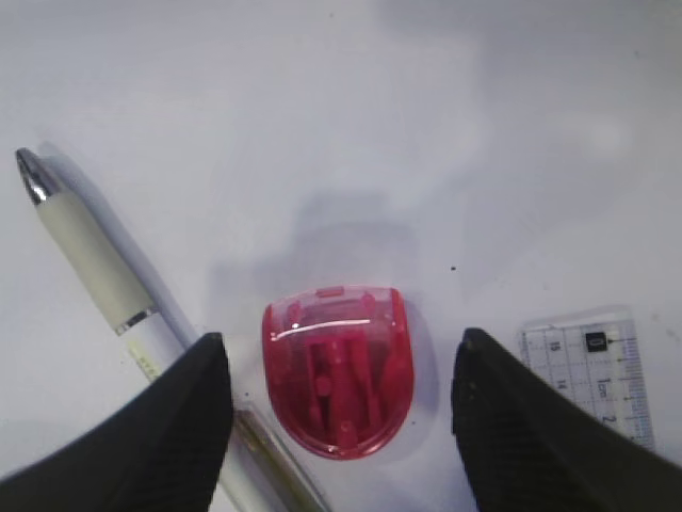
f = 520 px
is the cream pen at (95, 256) on the gripper's right side
(Y/N)

N

In gripper-forward terms, how far away is the cream pen at (95, 256) from the tips?

~25 mm

How far is the red pencil sharpener at (340, 367) in front of your fingers, counting only the direction they point?

~6 mm

sideways + vertical offset from gripper axis to the red pencil sharpener at (340, 367)

right: 1 mm and down: 11 mm

